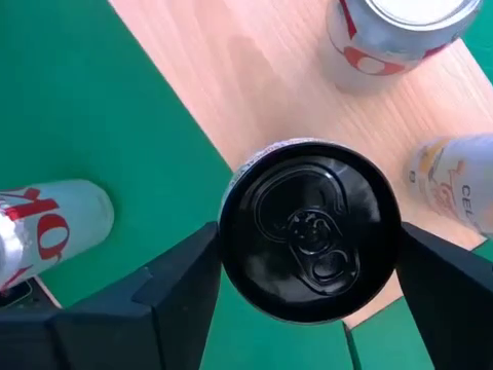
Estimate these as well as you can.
tool tip to the black-topped can seen at (310, 231)	9 mm
